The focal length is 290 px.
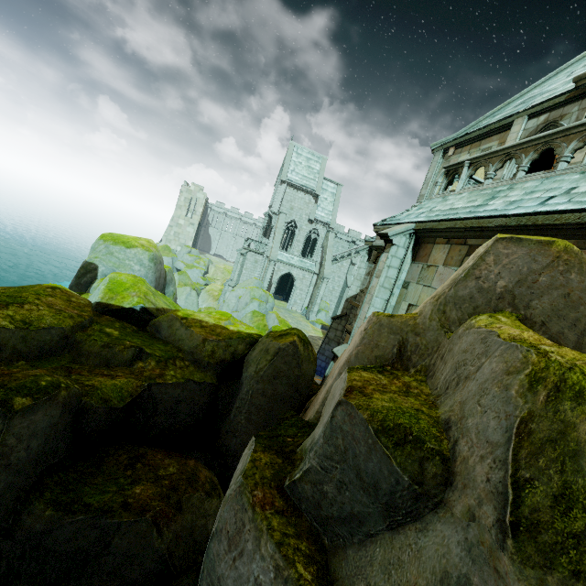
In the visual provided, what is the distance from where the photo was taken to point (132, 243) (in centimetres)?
1091

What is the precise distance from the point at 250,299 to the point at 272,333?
22.9 metres

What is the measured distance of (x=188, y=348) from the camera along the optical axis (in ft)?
21.4

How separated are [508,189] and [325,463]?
806cm

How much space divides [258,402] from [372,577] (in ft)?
12.4

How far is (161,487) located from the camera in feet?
14.5

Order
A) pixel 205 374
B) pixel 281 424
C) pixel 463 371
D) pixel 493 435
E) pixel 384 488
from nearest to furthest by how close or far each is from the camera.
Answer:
pixel 493 435 → pixel 384 488 → pixel 463 371 → pixel 281 424 → pixel 205 374

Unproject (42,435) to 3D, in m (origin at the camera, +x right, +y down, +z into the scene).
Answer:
(-3.23, 1.84, 3.78)

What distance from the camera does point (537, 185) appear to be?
670 centimetres

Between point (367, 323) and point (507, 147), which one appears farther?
point (507, 147)

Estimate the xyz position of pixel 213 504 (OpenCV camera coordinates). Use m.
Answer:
(-1.34, 3.60, 4.97)

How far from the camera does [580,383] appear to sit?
1.94 metres

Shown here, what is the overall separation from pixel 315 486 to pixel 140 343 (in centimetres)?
479

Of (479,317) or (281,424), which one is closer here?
(479,317)

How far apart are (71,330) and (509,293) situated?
716 cm

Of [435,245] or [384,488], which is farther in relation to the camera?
[435,245]

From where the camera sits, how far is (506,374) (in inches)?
88.7

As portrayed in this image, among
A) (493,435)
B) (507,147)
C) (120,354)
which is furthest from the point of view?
(507,147)

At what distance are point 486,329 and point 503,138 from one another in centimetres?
1250

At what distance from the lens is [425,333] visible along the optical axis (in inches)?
155

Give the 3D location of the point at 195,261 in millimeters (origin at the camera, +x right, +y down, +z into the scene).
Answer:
(-18617, -6031, 55938)

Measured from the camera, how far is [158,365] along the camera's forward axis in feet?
18.9

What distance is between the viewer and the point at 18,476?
140 inches
